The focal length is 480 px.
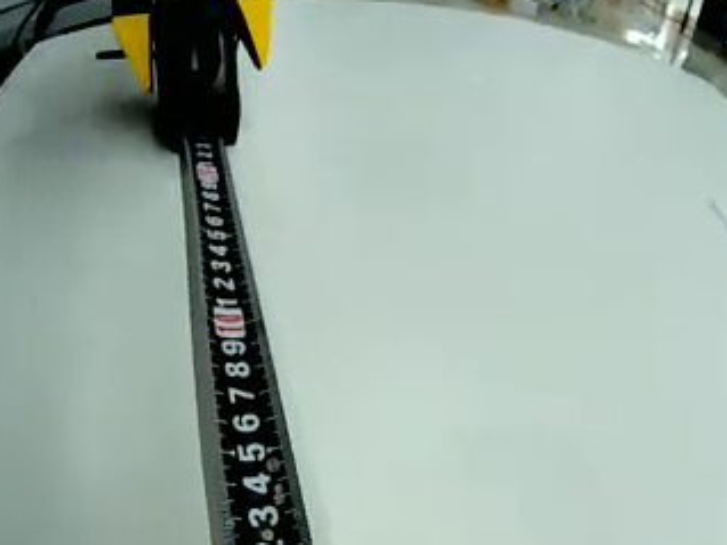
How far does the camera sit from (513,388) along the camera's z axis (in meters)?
0.174

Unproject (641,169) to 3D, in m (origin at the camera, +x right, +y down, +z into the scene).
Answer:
(0.221, -0.088, 0.333)

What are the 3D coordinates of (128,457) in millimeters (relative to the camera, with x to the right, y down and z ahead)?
(-74, 58, 133)

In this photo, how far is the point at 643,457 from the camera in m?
0.162

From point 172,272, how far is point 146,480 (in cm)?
9.0

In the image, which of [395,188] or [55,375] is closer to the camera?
[55,375]

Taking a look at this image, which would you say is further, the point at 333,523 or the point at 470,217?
the point at 470,217

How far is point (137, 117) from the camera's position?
283mm

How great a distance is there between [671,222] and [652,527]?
22.3 centimetres

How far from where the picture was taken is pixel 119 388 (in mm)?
149

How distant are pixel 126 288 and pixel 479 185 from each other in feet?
0.625

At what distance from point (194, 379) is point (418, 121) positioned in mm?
225

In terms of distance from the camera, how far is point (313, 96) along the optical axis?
1.038 ft

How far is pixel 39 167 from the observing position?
239mm

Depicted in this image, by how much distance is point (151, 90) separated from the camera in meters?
0.256

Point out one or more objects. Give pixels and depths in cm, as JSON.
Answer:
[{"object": "blade", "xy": [229, 315], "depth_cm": 17.2}]

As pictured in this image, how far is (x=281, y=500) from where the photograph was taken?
125mm

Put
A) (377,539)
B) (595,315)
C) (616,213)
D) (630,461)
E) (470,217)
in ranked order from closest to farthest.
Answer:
(377,539) < (630,461) < (595,315) < (470,217) < (616,213)
